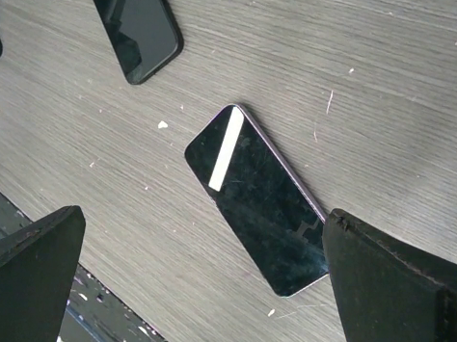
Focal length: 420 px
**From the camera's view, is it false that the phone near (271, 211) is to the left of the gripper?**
Yes.

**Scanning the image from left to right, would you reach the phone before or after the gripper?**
After.

